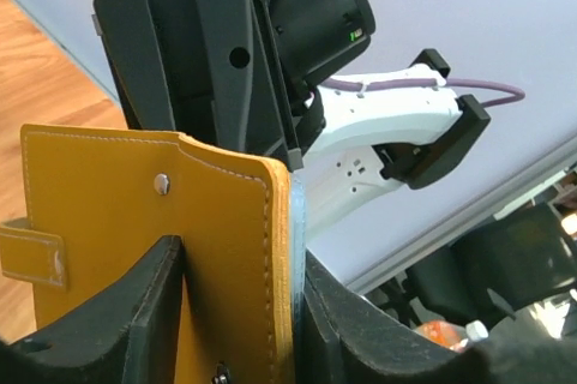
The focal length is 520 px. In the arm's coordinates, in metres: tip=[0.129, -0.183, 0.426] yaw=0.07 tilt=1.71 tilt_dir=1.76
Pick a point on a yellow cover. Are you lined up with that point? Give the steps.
Yellow cover: pixel (100, 211)
Where the gripper would land, going straight down: below the image
Offset right in the image: about -0.033 m
Offset up in the image: about 0.011 m
Image right, in the arm's axes = (cos(yaw), sin(yaw)) = (cos(0.07), sin(0.07)) = (0.998, 0.070)
Image up, in the arm's axes = (-sin(yaw), cos(yaw)) = (-0.070, 0.998)
Move = offset right * image right + offset up * image up = -0.033 * (0.998, 0.070) + 0.011 * (-0.070, 0.998) = (-0.034, 0.009) m
New position = tip + move = (0.129, -0.183) + (-0.034, 0.009) = (0.095, -0.174) m
Distance to move = sqrt((-0.034)^2 + 0.009^2) = 0.035 m
Lined up (within 0.02 m)? 0.035 >= 0.02, so no
